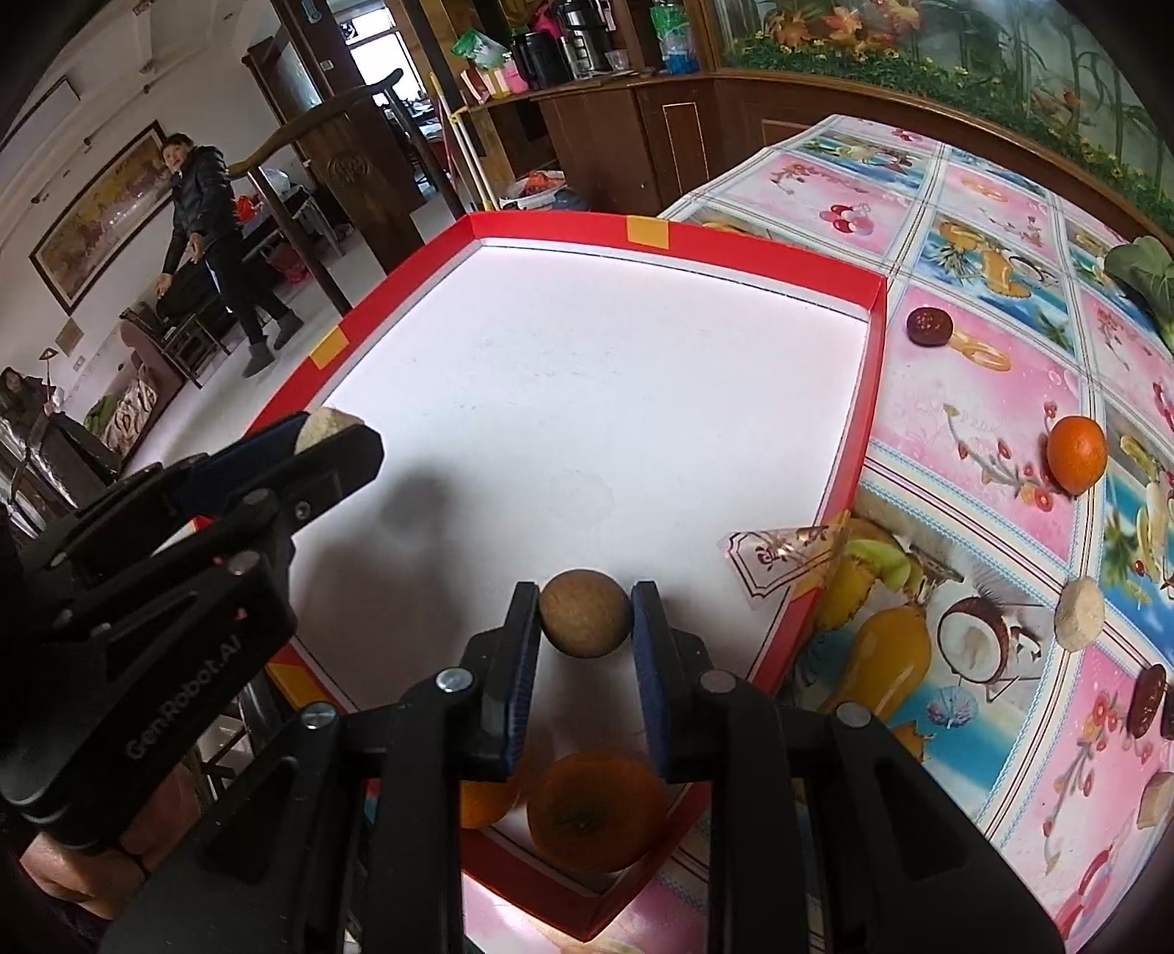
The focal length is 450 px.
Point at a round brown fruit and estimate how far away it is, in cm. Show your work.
Pixel: (585, 624)
Edges: (577, 569), (595, 658)
Apparent size = sqrt((595 - 577)^2 + (658 - 569)^2) = 91 px
True size: about 2.4 cm
Distance = focal length * true size / apparent size = 450 * 2.4 / 91 = 11.9 cm
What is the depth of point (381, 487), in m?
0.186
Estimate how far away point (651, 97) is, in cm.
95.5
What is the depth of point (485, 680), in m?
0.080
